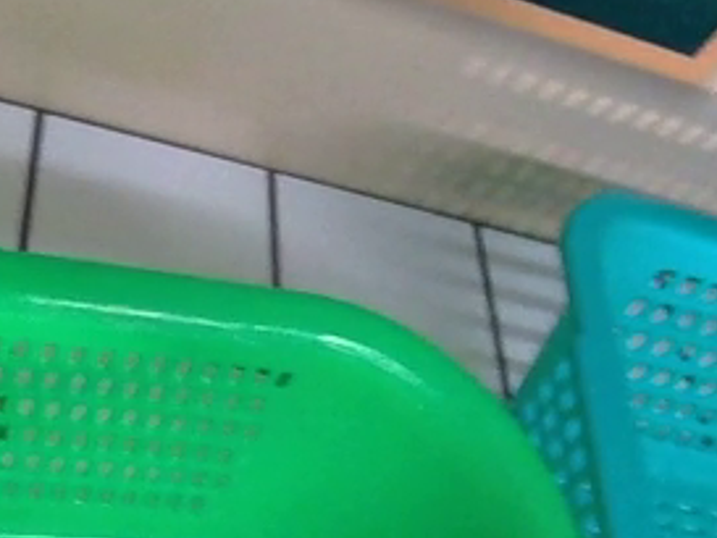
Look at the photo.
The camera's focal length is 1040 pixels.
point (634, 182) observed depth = 46.8 centimeters
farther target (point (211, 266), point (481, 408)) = Point (211, 266)
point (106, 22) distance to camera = 36.8 centimeters
